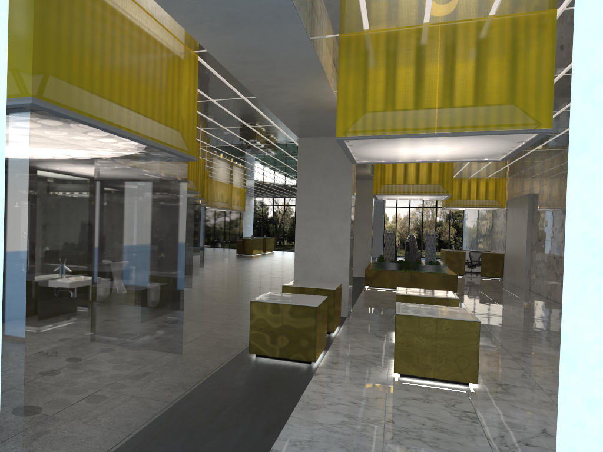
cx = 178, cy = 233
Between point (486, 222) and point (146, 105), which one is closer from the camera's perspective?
point (146, 105)

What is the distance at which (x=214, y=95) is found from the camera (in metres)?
12.8

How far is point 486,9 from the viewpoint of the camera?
7.39m

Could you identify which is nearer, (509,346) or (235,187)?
(509,346)

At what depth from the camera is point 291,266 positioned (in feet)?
111

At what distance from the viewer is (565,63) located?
9596 millimetres

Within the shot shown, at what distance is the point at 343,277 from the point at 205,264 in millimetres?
18482

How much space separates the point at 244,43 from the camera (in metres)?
7.60

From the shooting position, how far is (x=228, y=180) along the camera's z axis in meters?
36.4

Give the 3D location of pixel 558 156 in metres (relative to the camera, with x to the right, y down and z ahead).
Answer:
(15.16, -3.09, 20.08)

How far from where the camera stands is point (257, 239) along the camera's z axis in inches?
1827

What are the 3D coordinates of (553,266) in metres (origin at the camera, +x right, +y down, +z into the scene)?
(15.06, 1.32, 20.25)

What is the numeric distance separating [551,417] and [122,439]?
20.0 ft

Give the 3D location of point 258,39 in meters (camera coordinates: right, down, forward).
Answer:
(1.18, -2.87, 7.44)

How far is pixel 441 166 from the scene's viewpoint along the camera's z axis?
823 inches

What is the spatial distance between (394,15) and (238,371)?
6365 millimetres

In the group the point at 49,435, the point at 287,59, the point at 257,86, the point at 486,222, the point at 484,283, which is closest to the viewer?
the point at 49,435

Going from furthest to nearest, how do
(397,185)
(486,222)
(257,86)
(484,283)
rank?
(486,222) > (484,283) > (397,185) > (257,86)

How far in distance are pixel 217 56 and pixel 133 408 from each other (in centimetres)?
563

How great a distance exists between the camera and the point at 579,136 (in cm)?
49

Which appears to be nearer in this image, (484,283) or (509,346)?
(509,346)

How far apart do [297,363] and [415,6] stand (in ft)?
20.8

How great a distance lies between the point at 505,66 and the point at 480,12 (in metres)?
0.91
